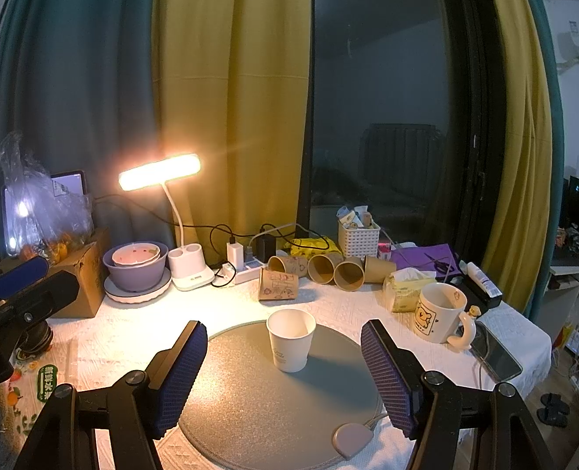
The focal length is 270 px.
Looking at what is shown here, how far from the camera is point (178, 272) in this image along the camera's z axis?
0.62 metres

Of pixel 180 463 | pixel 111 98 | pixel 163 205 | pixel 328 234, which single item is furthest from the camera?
pixel 328 234

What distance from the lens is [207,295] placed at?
589 millimetres

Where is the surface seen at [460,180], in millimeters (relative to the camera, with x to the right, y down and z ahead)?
(796, -266, 1065)

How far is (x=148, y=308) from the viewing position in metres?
0.51

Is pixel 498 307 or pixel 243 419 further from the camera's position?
pixel 498 307

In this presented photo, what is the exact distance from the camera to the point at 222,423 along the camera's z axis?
28.0cm

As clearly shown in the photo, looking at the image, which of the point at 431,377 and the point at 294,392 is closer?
the point at 431,377

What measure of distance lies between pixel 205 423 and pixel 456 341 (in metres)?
0.43

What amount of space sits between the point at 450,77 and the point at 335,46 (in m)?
0.63

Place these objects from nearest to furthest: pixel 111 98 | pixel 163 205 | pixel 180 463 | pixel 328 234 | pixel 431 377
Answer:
pixel 431 377
pixel 180 463
pixel 111 98
pixel 163 205
pixel 328 234

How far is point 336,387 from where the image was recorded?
1.132 ft

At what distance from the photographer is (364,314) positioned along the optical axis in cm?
52.9

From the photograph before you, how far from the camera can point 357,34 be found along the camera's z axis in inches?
29.20

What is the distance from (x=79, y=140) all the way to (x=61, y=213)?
0.606ft

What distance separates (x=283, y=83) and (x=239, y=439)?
27.22 inches

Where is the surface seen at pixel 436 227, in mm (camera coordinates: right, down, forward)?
(725, -44, 1199)

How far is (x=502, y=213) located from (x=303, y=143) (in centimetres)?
89.8

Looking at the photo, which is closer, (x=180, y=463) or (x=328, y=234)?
(x=180, y=463)

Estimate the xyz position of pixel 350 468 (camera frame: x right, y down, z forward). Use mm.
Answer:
(73, 270, 222)

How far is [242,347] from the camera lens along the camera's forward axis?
428 millimetres

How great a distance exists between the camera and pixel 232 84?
21.79 inches

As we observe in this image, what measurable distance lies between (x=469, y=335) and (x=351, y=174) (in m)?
0.67
